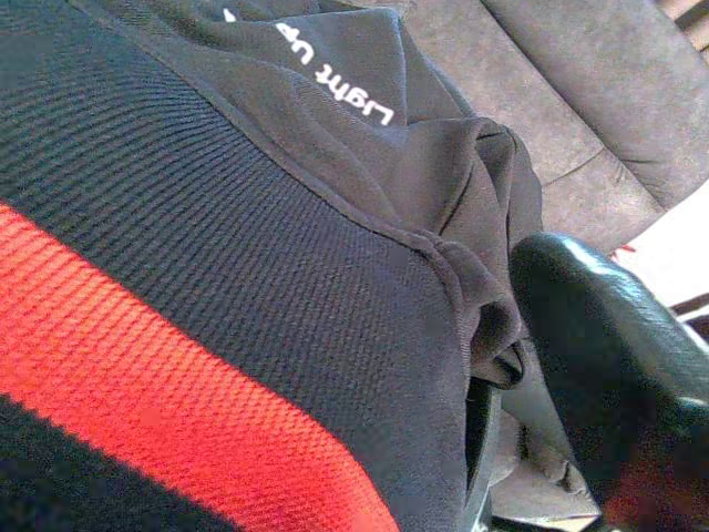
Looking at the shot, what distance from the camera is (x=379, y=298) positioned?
94mm

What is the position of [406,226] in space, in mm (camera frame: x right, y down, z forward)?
(14, -10, 122)

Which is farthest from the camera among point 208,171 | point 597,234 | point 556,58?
point 597,234

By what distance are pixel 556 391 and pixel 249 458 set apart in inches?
2.14

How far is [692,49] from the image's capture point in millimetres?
827

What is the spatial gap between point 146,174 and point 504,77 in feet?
2.953

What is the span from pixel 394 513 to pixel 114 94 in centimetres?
8.8

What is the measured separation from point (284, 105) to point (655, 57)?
0.981 meters

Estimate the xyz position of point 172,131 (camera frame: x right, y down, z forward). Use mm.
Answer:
(-34, -25, 84)

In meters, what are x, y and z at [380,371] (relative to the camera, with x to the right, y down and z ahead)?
(0.005, 0.020, 0.084)

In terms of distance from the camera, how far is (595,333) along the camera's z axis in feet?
0.229

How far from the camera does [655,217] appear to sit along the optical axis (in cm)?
99.8

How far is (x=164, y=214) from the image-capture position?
7.3 centimetres

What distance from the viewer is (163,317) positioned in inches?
2.59

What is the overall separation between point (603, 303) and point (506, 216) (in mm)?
130

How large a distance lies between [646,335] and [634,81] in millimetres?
998

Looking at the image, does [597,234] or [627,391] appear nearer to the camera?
[627,391]

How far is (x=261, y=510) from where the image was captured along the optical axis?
0.064 meters

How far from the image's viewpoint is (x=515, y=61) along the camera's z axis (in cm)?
83.6

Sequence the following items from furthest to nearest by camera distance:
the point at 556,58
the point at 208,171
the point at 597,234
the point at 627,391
the point at 597,234, the point at 556,58, the point at 208,171, the point at 627,391

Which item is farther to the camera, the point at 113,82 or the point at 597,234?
the point at 597,234

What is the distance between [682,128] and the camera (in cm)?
89.8

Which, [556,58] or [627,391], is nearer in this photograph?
[627,391]
